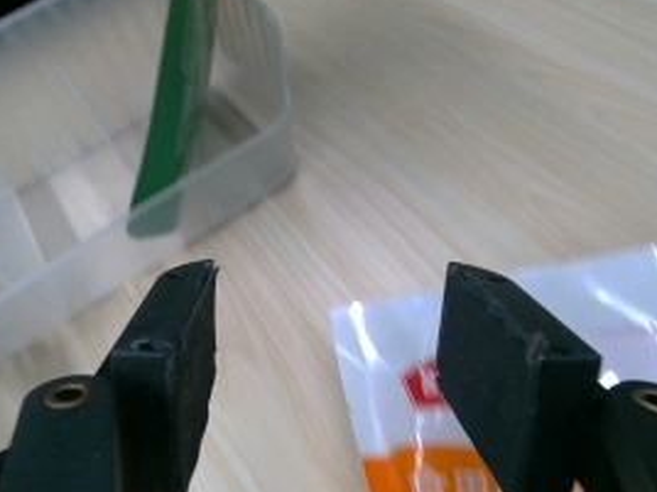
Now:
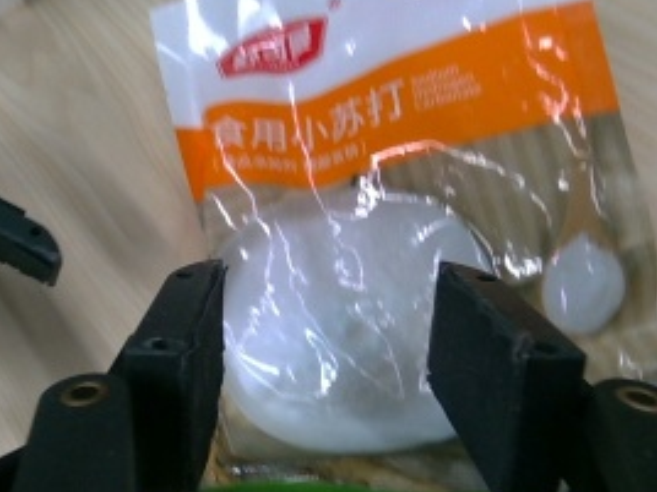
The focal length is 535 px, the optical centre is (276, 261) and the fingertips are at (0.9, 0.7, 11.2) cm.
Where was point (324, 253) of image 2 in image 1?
out of view
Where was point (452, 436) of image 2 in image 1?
out of view
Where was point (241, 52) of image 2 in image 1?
[427, 374]
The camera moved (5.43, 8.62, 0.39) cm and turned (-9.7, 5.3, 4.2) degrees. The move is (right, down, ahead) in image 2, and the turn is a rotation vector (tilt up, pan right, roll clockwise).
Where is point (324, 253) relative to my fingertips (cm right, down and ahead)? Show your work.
Match in image 1: out of view, so can't triangulate
Estimated depth: about 16.6 cm
Right of the camera = (x - centre x) * depth / focal length = (324 - 276) * 16.6 / 535 = 1.5 cm
Down from the camera = (y - centre y) * depth / focal length = (253 - 261) * 16.6 / 535 = -0.2 cm
Offset = (right, down, depth) - fingertips = (1.5, -0.2, 16.6) - (0.9, 0.7, 11.2) = (0.6, -0.9, 5.4) cm
Between the fingers? no
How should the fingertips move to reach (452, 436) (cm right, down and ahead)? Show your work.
Match in image 1: out of view, so can't triangulate
Estimated depth: about 14.2 cm
Right of the camera = (x - centre x) * depth / focal length = (452 - 276) * 14.2 / 535 = 4.7 cm
Down from the camera = (y - centre y) * depth / focal length = (436 - 261) * 14.2 / 535 = 4.6 cm
Offset = (right, down, depth) - fingertips = (4.7, 4.6, 14.2) - (0.9, 0.7, 11.2) = (3.8, 3.9, 3.0) cm
Between the fingers? no
